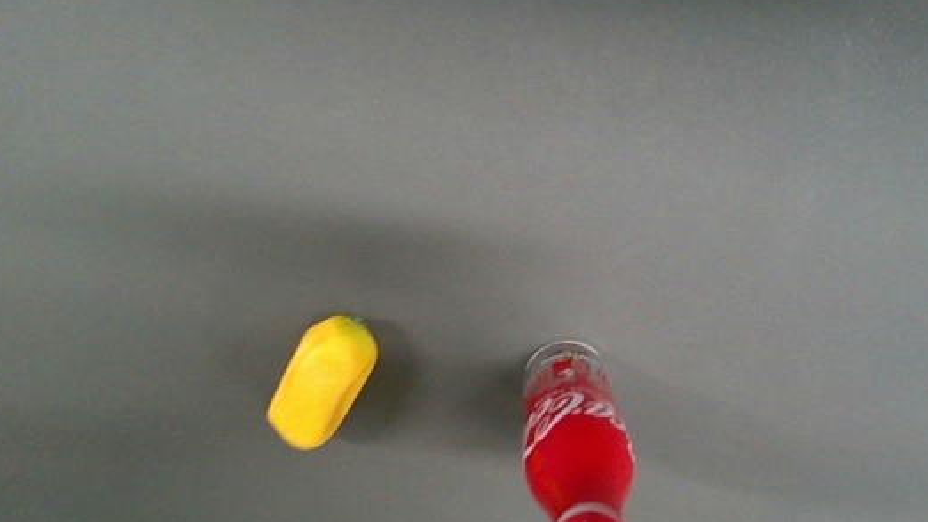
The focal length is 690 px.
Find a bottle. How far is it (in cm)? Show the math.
Pixel: (579, 462)
Endpoints: (526, 469), (632, 469)
Span in pixels = 632 - 526 = 106 px
Actual span ~ 4.6 cm
Depth = focal length * actual span / span in pixels = 690 * 4.6 / 106 = 29.9 cm
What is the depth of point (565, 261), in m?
0.39
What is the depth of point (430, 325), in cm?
40.5
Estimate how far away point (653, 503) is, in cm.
43.9
